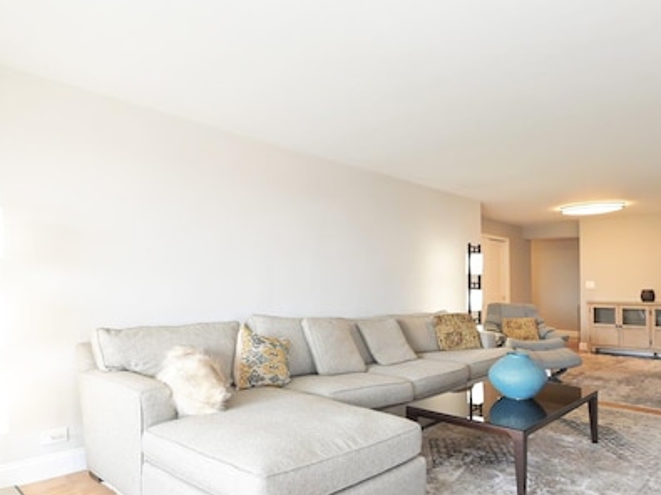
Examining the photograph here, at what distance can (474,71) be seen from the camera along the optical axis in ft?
8.63

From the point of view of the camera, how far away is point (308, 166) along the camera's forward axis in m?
4.46

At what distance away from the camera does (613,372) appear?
5.59 m

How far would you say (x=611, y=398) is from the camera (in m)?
4.27

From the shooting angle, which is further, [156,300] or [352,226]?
[352,226]

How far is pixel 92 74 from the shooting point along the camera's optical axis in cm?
301

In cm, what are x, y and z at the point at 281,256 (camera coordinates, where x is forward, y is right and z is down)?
(419, -39, 9)

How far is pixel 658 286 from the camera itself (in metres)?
6.96

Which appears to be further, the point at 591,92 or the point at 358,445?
the point at 591,92

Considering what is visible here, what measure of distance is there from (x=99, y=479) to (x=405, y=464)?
1849mm

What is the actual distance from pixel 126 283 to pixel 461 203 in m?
4.29

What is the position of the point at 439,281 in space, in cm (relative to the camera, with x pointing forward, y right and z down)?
(581, 139, 43)

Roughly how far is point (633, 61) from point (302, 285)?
3004 mm

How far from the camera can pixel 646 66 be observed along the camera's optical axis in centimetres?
241

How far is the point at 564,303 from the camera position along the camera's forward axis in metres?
9.24

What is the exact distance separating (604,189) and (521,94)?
134 inches

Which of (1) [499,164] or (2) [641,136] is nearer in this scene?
(2) [641,136]

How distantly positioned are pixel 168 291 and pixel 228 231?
652 mm

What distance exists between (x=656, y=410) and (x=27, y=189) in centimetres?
507

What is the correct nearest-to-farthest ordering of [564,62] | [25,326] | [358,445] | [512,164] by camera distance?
[358,445] → [564,62] → [25,326] → [512,164]

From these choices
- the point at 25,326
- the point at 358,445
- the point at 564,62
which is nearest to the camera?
the point at 358,445

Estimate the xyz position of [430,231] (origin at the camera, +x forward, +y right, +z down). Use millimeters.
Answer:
(5721, 1260, -192)

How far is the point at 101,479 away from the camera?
9.41 feet
